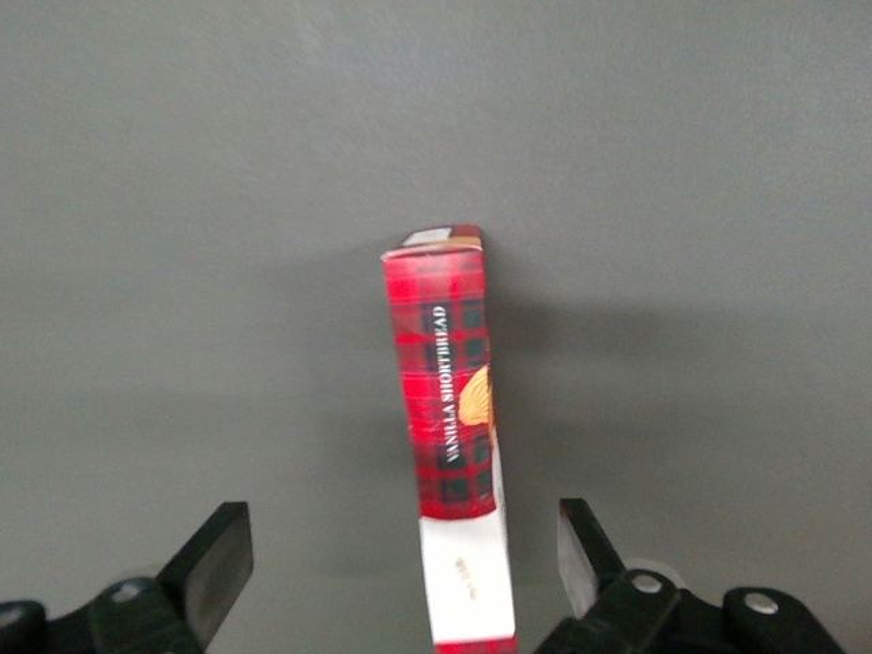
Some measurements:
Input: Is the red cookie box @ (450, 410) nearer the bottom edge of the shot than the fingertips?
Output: No.
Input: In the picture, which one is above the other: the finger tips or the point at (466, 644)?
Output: In the picture, the finger tips are above the point at (466, 644).
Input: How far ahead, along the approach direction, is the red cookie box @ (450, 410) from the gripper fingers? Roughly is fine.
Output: 0.07 metres forward.
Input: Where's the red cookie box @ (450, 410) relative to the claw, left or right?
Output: Going by the photo, right.
